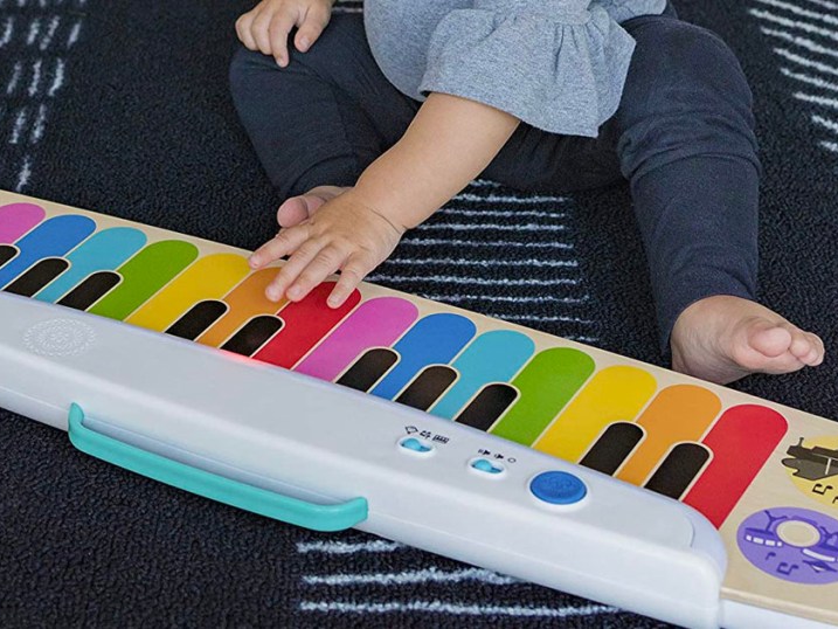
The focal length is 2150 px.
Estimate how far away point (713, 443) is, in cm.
116.2
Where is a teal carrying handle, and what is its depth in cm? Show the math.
Pixel: (212, 481)
Opposite edges: (69, 435), (365, 519)
Span in the image = sqrt((365 - 69)^2 + (519 - 435)^2) = 308 px
Actual span ≈ 16.4 cm
Distance = focal length * actual span / span in the image = 2150 * 16.4 / 308 = 114.5 cm
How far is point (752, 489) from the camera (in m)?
1.131
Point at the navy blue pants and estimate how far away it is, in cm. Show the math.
Pixel: (636, 144)
Opposite edges: (234, 90), (757, 180)
Span in the image = sqrt((757 - 234)^2 + (180 - 90)^2) = 531 px
Actual span ≈ 33.4 cm
Distance = focal length * actual span / span in the image = 2150 * 33.4 / 531 = 135.2 cm
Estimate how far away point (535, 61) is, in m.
1.292
